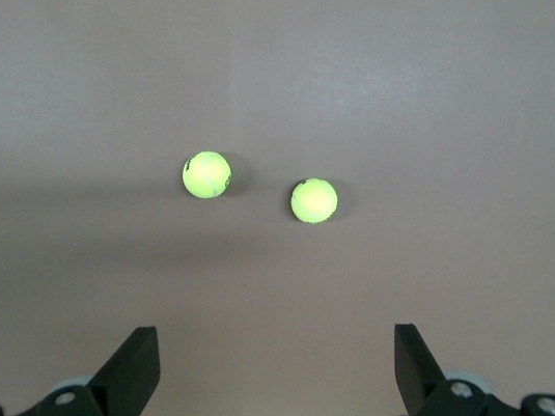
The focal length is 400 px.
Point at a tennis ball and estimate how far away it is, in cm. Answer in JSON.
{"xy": [207, 173], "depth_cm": 54.8}
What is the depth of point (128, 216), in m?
0.613
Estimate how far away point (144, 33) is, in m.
0.575
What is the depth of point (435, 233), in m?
0.640
